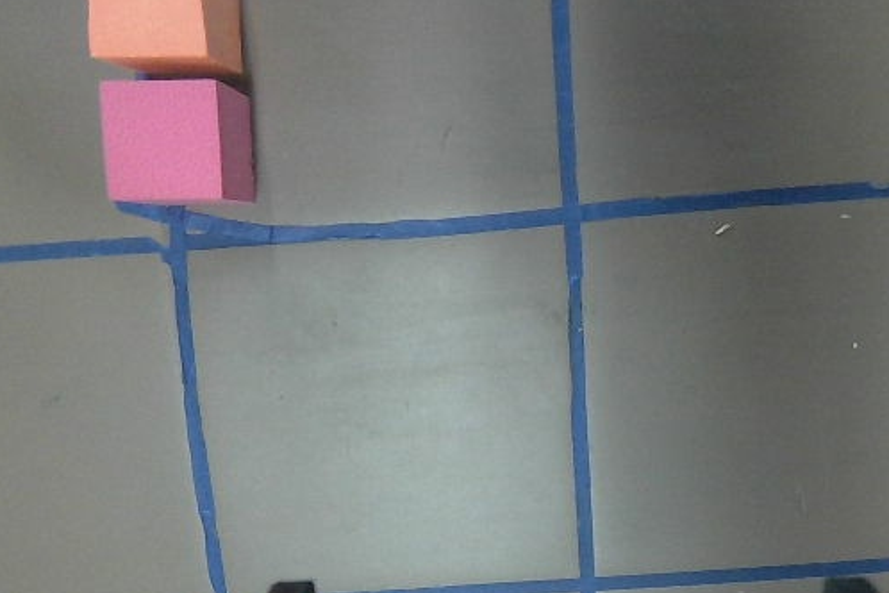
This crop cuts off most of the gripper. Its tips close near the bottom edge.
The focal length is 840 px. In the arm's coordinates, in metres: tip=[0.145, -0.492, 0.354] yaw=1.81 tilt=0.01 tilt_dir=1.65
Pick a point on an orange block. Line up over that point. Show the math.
Orange block: at (163, 16)
Spot straight below the gripper: (533, 330)
Gap right in the image: about -0.183 m
Gap up in the image: about 0.169 m
Image right, in the arm's axes = (cos(yaw), sin(yaw)) = (cos(1.81), sin(1.81)) = (-0.237, 0.972)
Image up, in the arm's axes = (-sin(yaw), cos(yaw)) = (-0.972, -0.237)
Move = gap right * image right + gap up * image up = -0.183 * (-0.237, 0.972) + 0.169 * (-0.972, -0.237) = (-0.121, -0.218) m
Goal = tip + move = (0.145, -0.492) + (-0.121, -0.218) = (0.024, -0.710) m
Distance to move = sqrt((-0.121)^2 + (-0.218)^2) = 0.249 m
Lined up already (within 0.02 m)? 0.249 >= 0.02, so no
